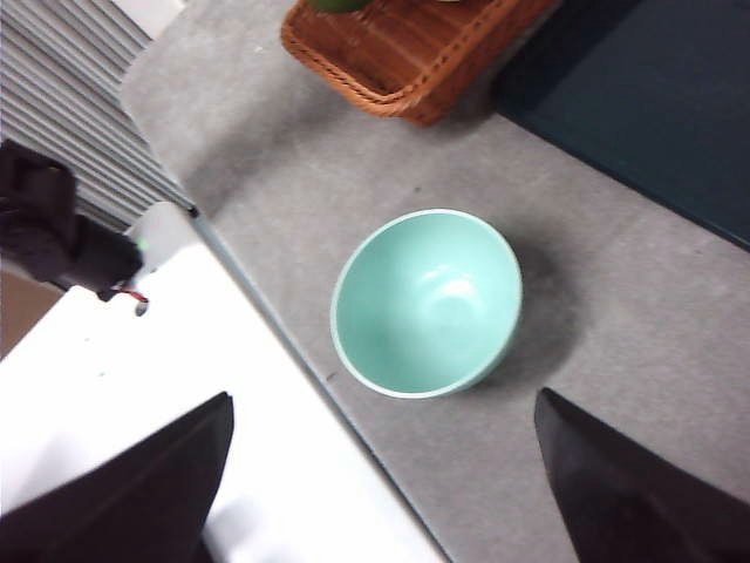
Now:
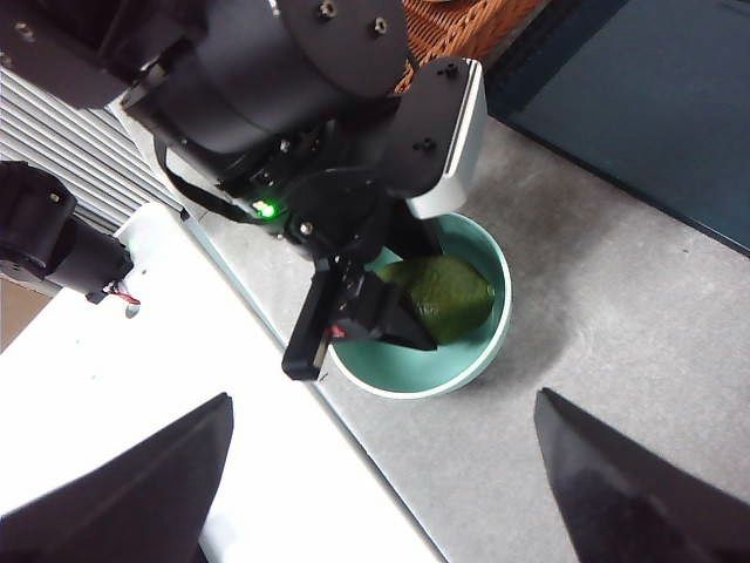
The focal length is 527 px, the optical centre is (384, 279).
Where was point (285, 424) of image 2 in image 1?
[292, 421]
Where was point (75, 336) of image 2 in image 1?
[84, 332]
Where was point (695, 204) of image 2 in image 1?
[707, 206]
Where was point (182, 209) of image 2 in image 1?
[192, 207]
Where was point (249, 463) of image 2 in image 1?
[255, 461]
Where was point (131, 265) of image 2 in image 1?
[141, 263]
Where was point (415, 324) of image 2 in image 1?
moved
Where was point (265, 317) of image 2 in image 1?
[274, 317]
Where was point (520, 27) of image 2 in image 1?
[532, 27]
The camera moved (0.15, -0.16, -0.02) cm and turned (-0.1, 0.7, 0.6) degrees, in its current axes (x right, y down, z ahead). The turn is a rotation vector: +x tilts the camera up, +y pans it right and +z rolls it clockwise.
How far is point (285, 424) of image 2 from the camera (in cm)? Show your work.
Same point in image 1: (292, 421)
Lens distortion: small
Without the rotation = (292, 421) rotated by (0.1, -0.7, -0.6) degrees = (287, 421)
Parallax in y = 421 - 424 = -3 px, too small to triangulate
Depth ≈ 38.3 cm
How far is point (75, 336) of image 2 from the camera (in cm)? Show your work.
Same point in image 1: (84, 332)
Lens distortion: small
Without the rotation = (84, 332) rotated by (0.1, -0.7, -0.6) degrees = (76, 335)
Parallax in x = 76 - 75 = 1 px, too small to triangulate
Depth ≈ 51.8 cm
